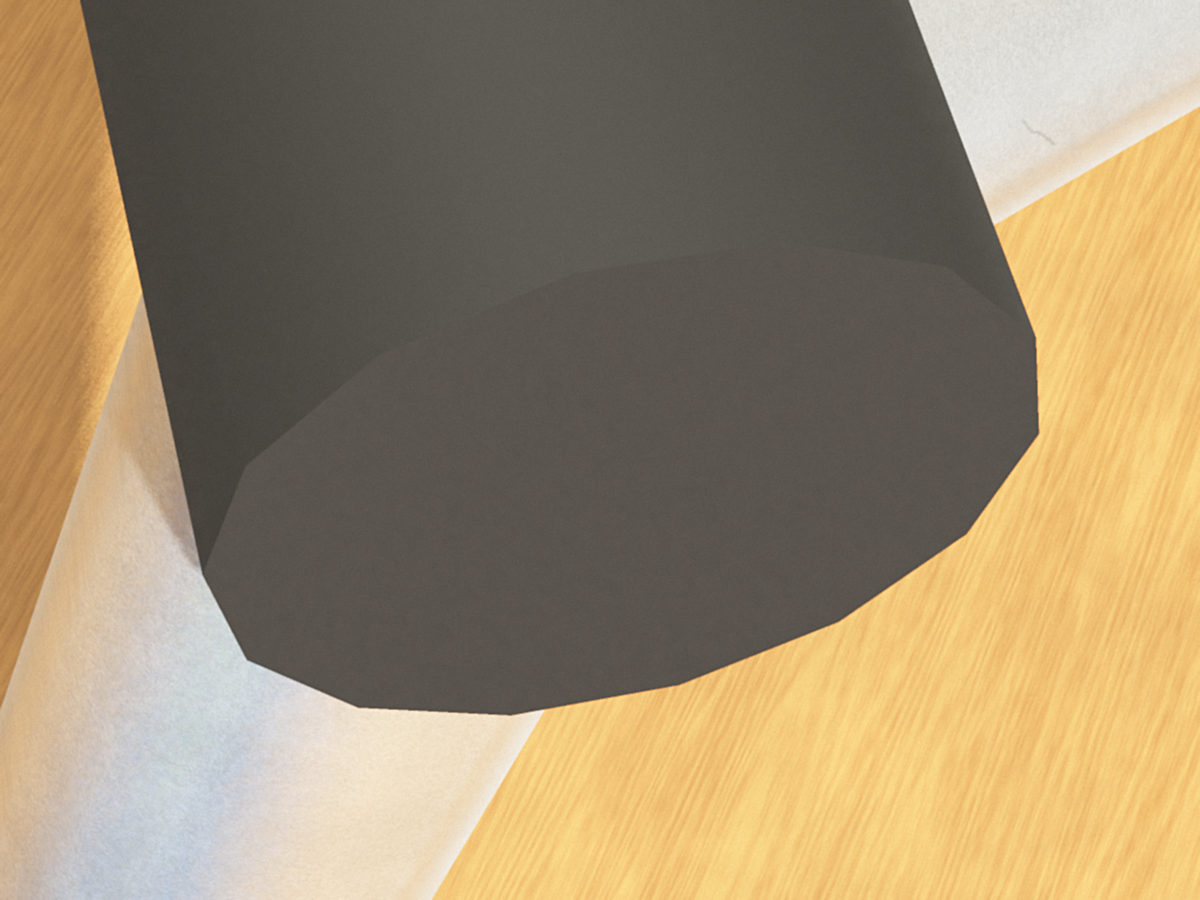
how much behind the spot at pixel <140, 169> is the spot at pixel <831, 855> 22.0 inches
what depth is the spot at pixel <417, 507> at 12.5 inches
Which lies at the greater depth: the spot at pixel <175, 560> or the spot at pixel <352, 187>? the spot at pixel <175, 560>
